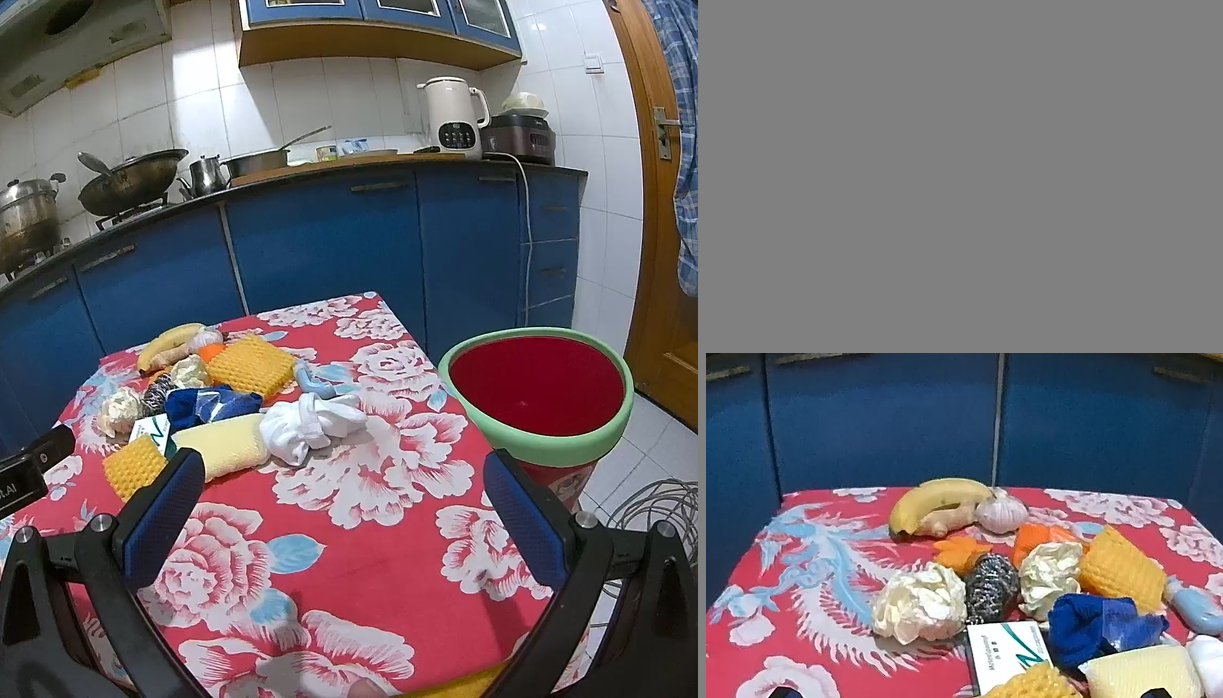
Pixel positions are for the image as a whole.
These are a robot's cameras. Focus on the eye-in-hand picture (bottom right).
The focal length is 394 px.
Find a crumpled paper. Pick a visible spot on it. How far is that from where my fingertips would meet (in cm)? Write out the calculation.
Where the fingertips would meet: at (975, 679), depth ≈ 13.1 cm
Crumpled paper: at (920, 610), depth ≈ 25.5 cm
Forward = object depth − fingertip depth = 25.5 − 13.1 = 12.4 cm
Right of the fingertips ≈ -3.6 cm
Down from the fingertips ≈ -1.3 cm
Total distance = √(forward² + right² + down²) = √(12.4² + (-3.6)² + (-1.3)²) = 13.0 cm
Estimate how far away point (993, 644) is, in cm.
25.2
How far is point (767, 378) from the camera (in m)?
0.496
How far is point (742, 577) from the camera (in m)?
0.340
